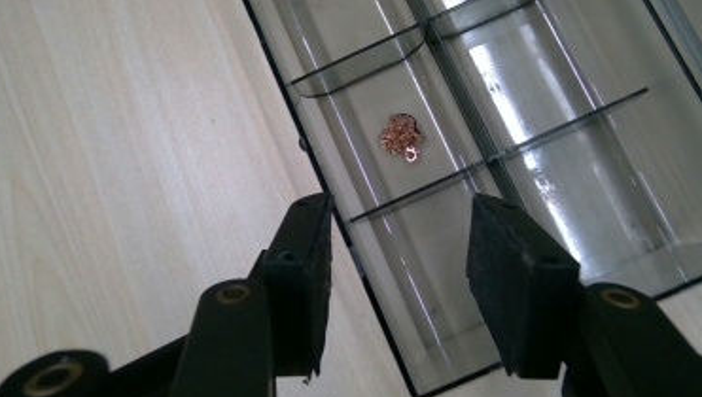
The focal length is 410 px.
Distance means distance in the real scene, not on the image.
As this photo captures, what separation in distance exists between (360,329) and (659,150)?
0.477 ft

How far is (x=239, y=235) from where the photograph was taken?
0.186 metres

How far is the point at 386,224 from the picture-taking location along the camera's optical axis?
177 mm

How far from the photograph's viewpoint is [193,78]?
19.6cm

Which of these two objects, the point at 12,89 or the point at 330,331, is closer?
the point at 330,331

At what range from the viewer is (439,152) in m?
0.177

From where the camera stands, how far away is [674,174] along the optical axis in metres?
0.164

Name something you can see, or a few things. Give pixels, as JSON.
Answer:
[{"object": "small tangled copper-coloured chain", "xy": [400, 137]}]

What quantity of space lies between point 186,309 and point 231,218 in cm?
4.5

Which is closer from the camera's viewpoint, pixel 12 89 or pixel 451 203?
pixel 451 203

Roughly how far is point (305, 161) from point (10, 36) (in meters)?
0.167

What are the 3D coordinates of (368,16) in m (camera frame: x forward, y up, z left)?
(0.186, 0.083, -0.008)

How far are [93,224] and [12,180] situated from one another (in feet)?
0.160

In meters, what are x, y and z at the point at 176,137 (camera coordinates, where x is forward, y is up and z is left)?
(0.194, 0.029, 0.082)

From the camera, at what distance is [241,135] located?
19.0 cm

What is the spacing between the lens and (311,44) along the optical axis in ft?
0.620

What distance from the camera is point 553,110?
0.567 feet
